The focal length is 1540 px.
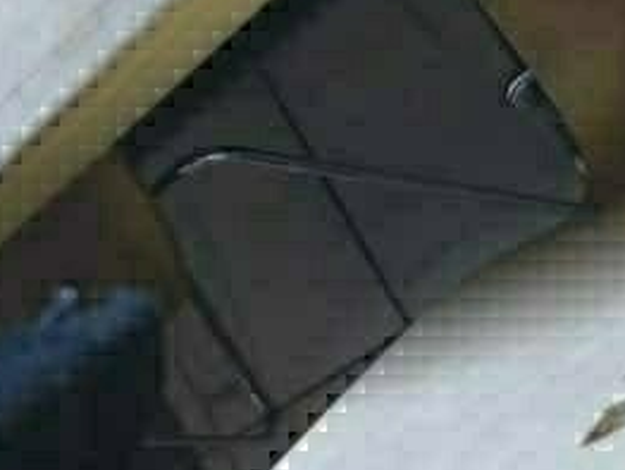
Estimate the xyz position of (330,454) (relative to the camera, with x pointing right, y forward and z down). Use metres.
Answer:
(0.007, 0.586, 0.083)

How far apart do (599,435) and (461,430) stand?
0.307ft

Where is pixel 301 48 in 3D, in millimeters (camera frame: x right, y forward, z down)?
(-8, 1327, -158)

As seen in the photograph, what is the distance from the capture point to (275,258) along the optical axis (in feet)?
4.643

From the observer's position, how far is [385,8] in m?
1.268

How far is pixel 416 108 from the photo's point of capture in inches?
50.60

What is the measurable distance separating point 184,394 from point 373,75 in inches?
16.40

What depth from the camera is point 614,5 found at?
2.464 feet

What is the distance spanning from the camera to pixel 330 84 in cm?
132.1

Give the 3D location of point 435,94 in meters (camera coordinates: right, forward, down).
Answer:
(0.101, 1.273, -0.116)

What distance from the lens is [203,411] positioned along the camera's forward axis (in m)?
1.527

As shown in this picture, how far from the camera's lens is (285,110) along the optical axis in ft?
4.456

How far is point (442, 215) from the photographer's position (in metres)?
1.307

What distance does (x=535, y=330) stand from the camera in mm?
568
